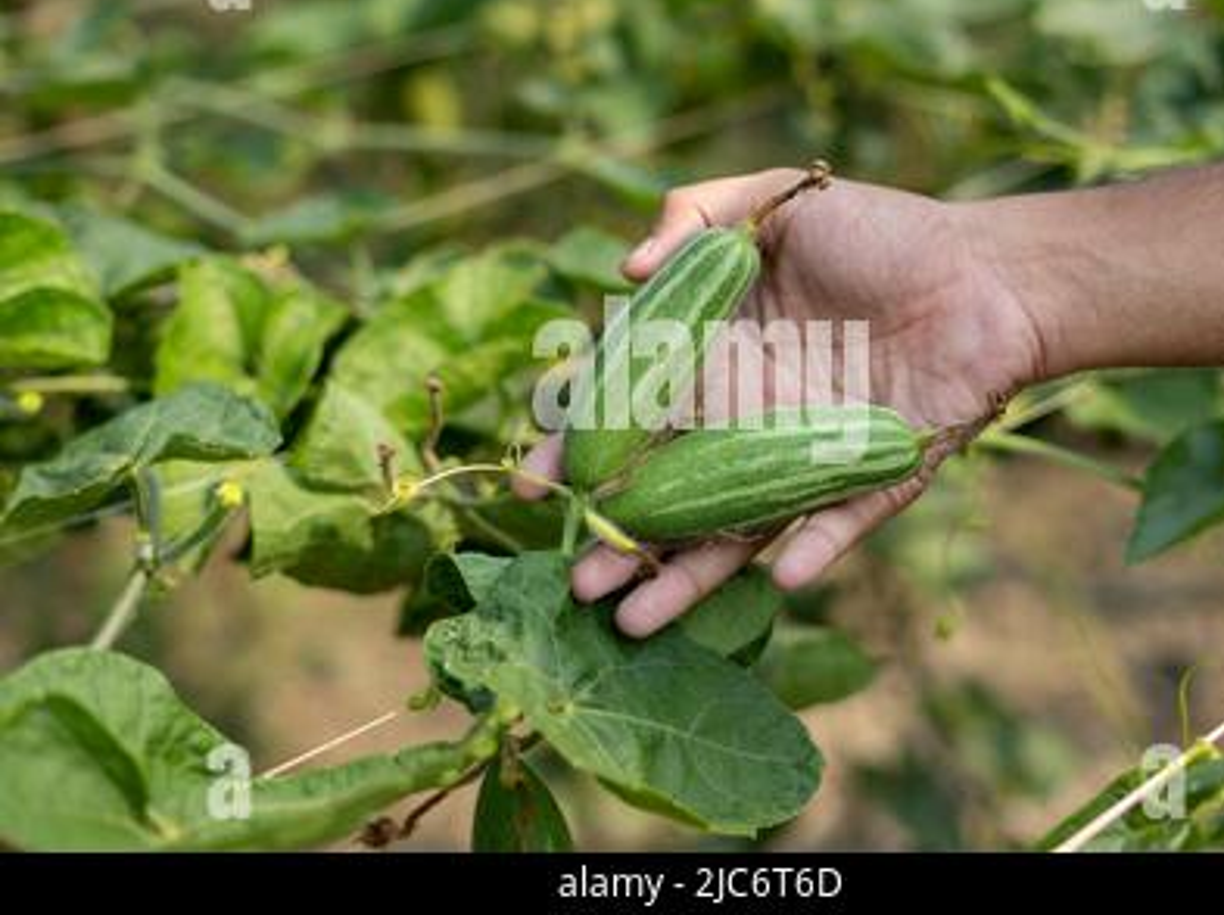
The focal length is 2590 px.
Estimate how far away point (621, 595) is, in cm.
73.9
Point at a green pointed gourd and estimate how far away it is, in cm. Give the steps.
Position in the image: (640, 375)
Edge pixels: (568, 474), (814, 163)
Span in the image = sqrt((814 - 568)^2 + (474 - 163)^2) = 397 px
Physical span: about 11.3 cm
Depth = focal length * physical span / span in the image = 2590 * 11.3 / 397 = 73.7 cm
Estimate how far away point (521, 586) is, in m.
0.709
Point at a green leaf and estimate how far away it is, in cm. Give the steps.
Position in the image: (630, 701)
Edge pixels: (443, 620), (808, 798)
Span in the image = sqrt((808 - 443)^2 + (798 - 620)^2) = 406 px
Physical span: about 10.9 cm
Depth = focal length * physical span / span in the image = 2590 * 10.9 / 406 = 69.5 cm
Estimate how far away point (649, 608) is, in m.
0.726
